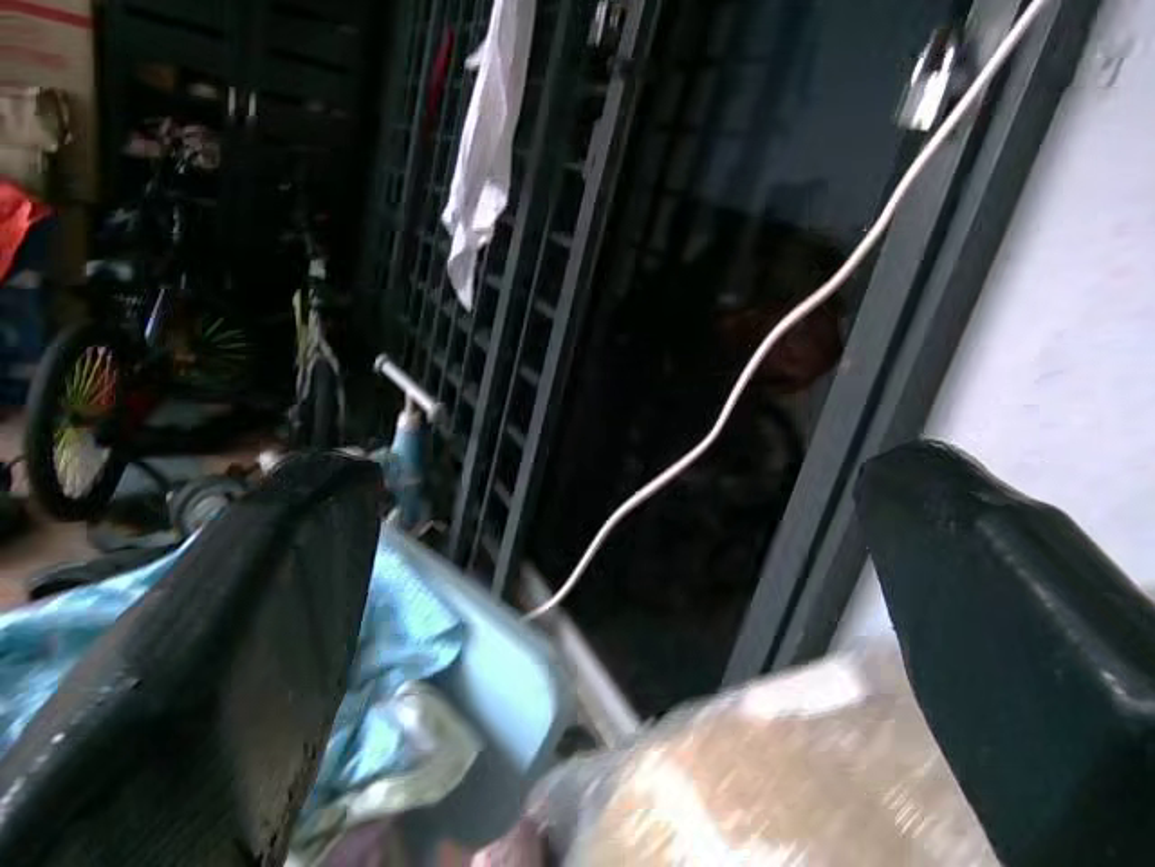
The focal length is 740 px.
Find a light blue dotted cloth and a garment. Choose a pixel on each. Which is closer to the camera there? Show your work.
Light blue dotted cloth: pixel (410, 640), depth ≈ 54.7 cm
Garment: pixel (479, 188), depth ≈ 129.5 cm
Comparison: 54.7 < 129.5
Answer: light blue dotted cloth
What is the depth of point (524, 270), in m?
1.362
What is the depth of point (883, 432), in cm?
69.4
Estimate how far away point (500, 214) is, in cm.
135.5
